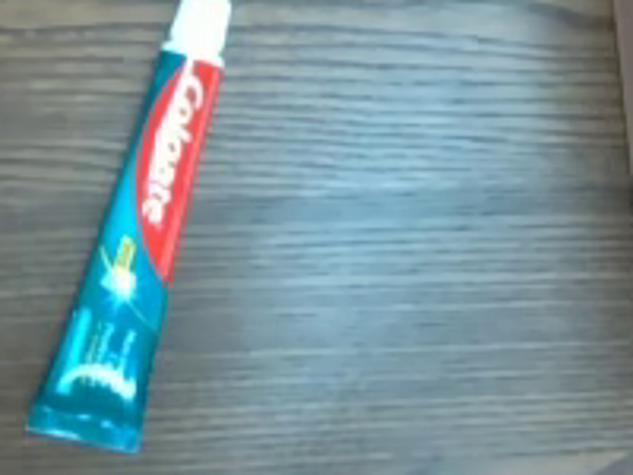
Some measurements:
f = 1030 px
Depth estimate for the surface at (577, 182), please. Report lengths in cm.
35.5
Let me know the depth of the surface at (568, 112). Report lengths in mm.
356
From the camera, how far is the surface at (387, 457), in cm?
34.2
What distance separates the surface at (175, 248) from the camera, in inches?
13.0
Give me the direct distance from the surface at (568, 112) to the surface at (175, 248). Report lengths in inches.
5.6
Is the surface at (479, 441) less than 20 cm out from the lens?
no
